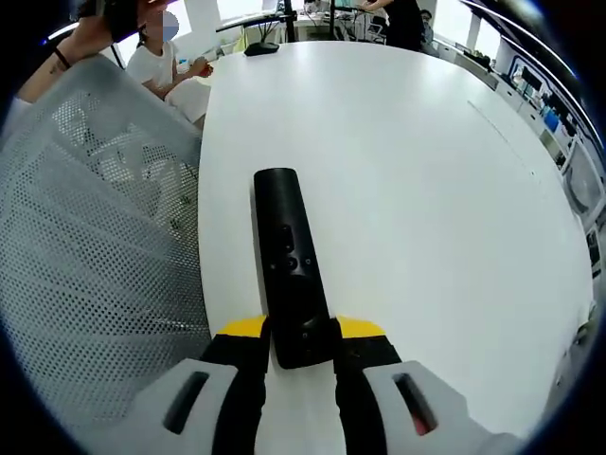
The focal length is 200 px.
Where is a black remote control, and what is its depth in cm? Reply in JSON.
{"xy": [299, 319], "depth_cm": 10.9}
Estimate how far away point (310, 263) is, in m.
0.128
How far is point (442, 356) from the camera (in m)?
0.100
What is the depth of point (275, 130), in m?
0.209
